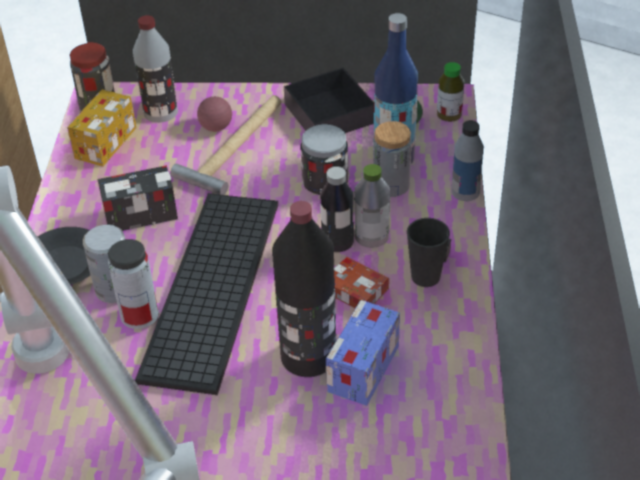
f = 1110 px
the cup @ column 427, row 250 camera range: 1.75 m
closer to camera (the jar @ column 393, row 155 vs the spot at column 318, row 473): The spot at column 318, row 473
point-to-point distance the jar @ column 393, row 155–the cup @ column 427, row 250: 0.23 m
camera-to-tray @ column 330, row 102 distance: 2.19 m
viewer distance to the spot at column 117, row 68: 2.44 m
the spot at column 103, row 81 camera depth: 2.11 m
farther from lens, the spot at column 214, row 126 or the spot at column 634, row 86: The spot at column 634, row 86
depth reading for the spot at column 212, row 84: 2.25 m
